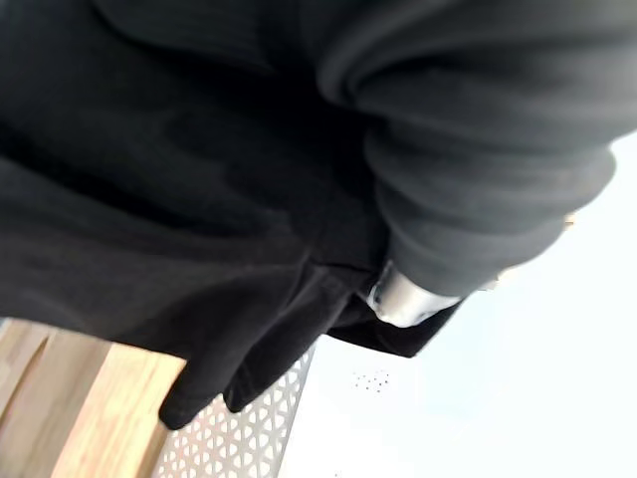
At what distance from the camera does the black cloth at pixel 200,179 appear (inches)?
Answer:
About 3.1 inches
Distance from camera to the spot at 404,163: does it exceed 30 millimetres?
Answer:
Yes
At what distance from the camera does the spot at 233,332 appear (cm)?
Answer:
About 9.8 centimetres
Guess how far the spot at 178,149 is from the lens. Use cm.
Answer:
About 7.7 centimetres
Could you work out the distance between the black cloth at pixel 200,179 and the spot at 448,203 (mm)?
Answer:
About 62 millimetres
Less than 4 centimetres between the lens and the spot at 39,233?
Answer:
No
